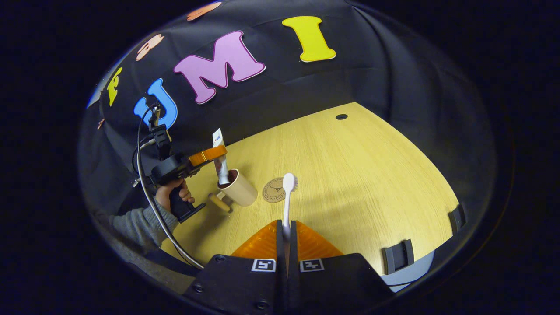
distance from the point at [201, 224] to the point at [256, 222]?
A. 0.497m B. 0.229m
B.

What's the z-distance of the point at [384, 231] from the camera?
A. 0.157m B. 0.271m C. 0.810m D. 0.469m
A.

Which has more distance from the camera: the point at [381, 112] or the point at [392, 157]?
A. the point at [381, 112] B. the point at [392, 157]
A.

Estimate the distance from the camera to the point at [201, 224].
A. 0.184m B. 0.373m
B.

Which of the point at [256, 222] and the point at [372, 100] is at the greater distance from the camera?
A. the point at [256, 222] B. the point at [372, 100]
B.

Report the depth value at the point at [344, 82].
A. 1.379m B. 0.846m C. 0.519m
C.

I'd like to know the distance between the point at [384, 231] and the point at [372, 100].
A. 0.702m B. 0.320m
A.

